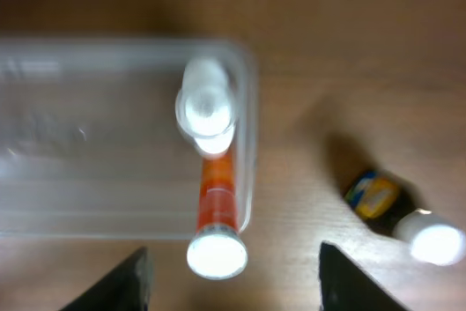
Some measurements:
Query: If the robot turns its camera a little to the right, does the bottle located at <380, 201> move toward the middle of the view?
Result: yes
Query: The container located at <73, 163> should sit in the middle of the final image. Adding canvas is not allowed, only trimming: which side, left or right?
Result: right
